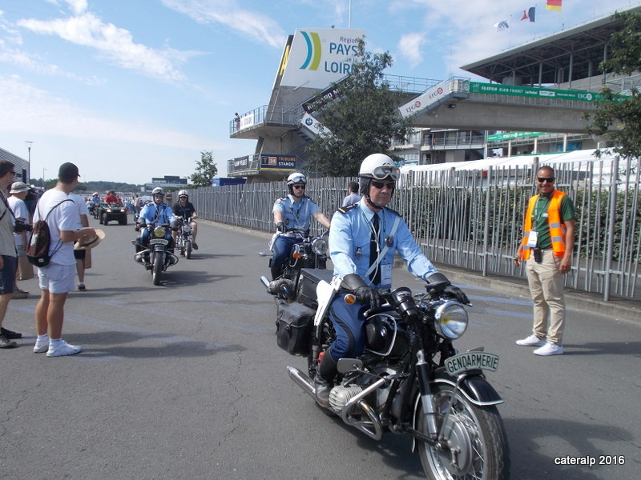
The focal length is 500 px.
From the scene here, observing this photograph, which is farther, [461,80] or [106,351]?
[461,80]

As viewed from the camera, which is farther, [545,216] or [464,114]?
[464,114]

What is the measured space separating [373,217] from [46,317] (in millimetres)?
3863

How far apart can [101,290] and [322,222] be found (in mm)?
4661

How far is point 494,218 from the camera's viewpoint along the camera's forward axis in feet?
32.4

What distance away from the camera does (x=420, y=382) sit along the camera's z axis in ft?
9.28

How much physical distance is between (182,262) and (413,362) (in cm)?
1102

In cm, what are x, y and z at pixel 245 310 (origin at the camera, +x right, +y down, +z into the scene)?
(-112, 106, 749)

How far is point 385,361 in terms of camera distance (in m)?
3.16

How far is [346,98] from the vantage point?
64.0 ft

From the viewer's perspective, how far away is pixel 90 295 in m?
8.52

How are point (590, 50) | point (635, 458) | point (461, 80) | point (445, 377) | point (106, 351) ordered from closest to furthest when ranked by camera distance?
point (445, 377) → point (635, 458) → point (106, 351) → point (461, 80) → point (590, 50)

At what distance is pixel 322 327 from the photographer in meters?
3.62

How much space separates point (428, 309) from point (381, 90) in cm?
1740

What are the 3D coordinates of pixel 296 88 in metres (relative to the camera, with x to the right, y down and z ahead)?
(-2.37, -14.73, 48.66)

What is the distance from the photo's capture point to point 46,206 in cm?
529

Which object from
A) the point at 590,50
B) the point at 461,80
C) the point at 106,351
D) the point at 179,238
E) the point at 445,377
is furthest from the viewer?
the point at 590,50

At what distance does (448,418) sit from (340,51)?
162ft

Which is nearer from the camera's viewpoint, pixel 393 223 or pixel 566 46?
pixel 393 223

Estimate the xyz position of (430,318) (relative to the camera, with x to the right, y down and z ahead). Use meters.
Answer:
(0.62, 0.44, 2.84)

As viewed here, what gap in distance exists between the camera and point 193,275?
1078 centimetres

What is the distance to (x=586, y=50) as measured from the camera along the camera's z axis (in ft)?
178

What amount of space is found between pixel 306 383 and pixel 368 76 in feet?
56.2
